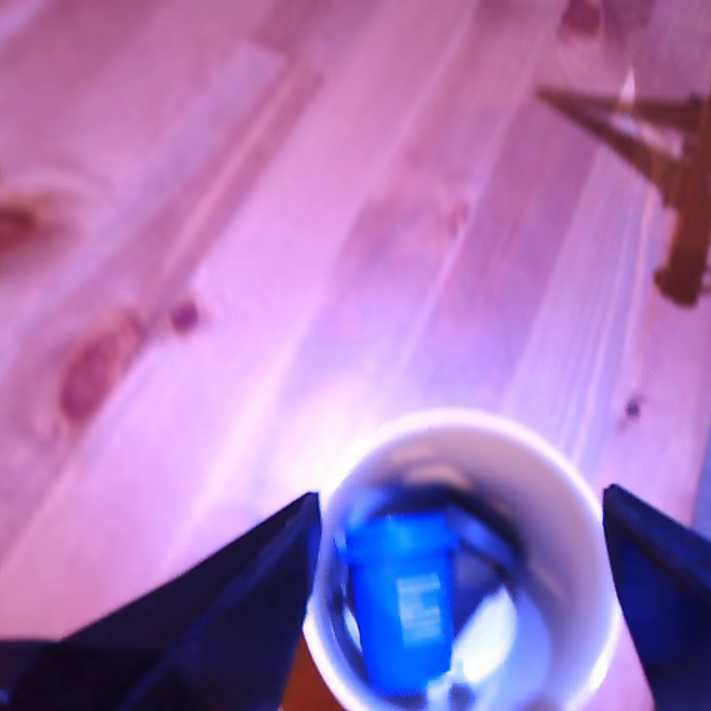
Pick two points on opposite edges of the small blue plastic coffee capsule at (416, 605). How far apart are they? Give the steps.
Actual size ~ 2.7 cm
Edge pixels: (354, 605), (451, 605)
Apparent size = 451 - 354 = 97 px
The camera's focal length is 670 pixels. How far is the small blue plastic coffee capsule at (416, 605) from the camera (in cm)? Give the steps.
Distance = focal length * actual size / apparent size = 670 * 2.7 / 97 = 18.6 cm
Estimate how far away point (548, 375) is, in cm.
28.8
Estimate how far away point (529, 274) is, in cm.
30.9
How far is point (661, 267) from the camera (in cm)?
32.2
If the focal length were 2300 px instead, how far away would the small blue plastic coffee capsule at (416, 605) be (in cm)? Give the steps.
Distance = focal length * actual size / apparent size = 2300 * 2.7 / 97 = 64.0 cm
